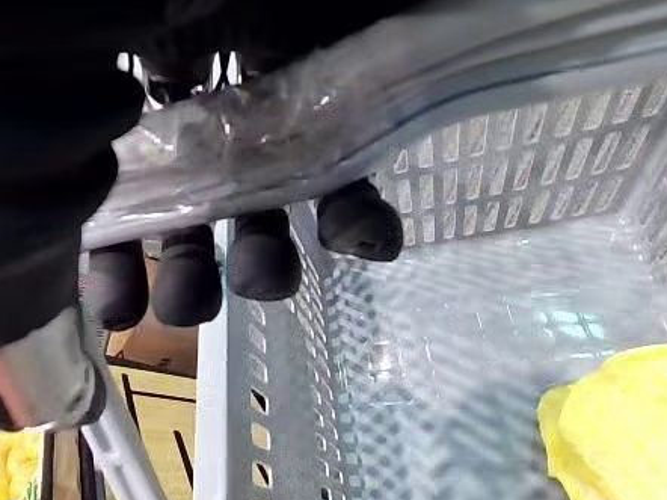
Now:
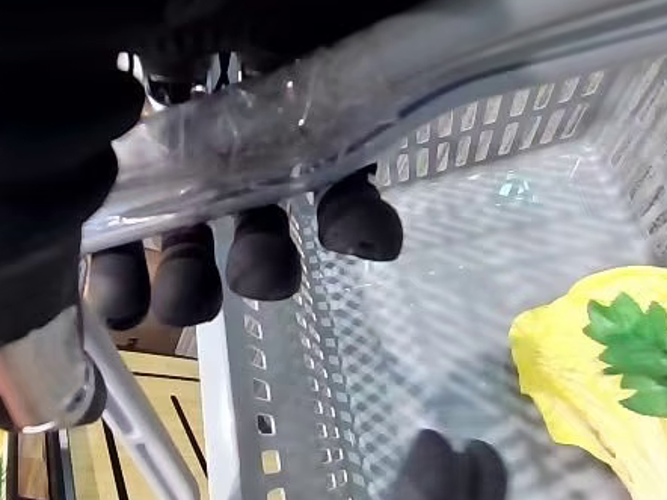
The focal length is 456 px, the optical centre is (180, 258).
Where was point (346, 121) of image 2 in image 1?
on the gripper
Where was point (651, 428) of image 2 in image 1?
out of view
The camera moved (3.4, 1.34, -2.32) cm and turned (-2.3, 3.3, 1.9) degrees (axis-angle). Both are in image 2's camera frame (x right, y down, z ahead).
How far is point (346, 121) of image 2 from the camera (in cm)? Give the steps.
Match in image 1: it moves with the camera, so can't triangulate
Estimated depth ≈ 8.6 cm
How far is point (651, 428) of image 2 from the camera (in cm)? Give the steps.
Match in image 1: out of view, so can't triangulate
Estimated depth ≈ 20.0 cm
